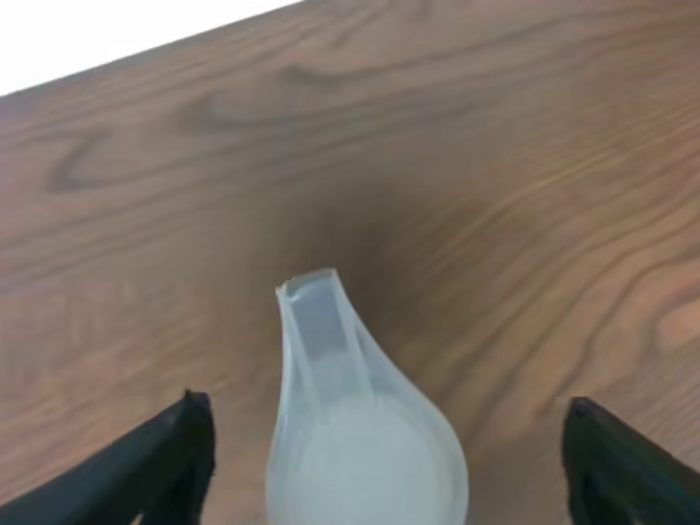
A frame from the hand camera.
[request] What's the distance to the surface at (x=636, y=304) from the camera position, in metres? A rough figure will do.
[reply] 0.25 m.
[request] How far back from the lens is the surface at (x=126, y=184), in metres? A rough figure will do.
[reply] 0.31 m.
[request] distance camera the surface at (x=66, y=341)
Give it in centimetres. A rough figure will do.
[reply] 27 cm.
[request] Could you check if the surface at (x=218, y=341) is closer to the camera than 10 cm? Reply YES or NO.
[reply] NO.
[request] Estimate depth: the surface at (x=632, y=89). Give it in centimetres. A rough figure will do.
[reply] 32 cm.
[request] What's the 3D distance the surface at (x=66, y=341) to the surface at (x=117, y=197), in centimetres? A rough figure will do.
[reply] 9 cm.
